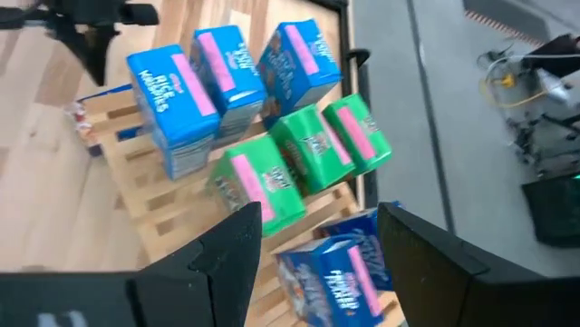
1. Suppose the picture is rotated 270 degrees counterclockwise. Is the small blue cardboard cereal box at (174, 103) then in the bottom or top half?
top
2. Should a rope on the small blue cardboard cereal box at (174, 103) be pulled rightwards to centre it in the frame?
yes
